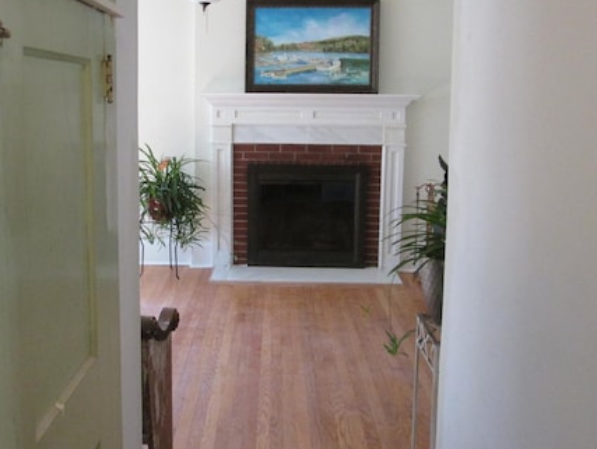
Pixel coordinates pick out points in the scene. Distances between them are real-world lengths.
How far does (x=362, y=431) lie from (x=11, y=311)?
95.5 inches

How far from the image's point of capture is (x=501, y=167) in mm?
1615

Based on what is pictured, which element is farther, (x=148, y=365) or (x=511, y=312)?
(x=148, y=365)

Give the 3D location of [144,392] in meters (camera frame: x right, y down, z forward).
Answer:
(-0.51, 0.55, 2.27)

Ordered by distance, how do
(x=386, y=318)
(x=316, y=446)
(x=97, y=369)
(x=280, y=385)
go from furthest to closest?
1. (x=386, y=318)
2. (x=280, y=385)
3. (x=316, y=446)
4. (x=97, y=369)

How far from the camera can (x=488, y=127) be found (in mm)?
1715

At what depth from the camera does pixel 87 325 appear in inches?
57.7

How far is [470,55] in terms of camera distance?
6.15ft

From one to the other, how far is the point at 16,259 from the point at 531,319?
986mm

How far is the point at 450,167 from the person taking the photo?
2.06 m

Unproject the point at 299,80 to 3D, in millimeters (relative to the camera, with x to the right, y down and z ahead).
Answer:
(10, -1166, 5535)

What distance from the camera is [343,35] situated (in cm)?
548

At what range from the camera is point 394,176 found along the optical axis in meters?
5.68

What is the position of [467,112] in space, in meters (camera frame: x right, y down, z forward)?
(0.46, -0.31, 1.90)

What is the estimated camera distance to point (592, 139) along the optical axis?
1.14 m

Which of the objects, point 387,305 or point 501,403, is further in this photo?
point 387,305

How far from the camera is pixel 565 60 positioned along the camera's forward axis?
1246mm

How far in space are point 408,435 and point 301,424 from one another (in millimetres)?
486

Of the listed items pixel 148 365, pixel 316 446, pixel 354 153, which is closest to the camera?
pixel 148 365

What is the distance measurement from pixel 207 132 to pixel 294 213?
39.1 inches

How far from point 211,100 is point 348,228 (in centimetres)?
156

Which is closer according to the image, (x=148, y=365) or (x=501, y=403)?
(x=501, y=403)

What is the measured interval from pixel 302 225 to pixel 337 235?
31 centimetres
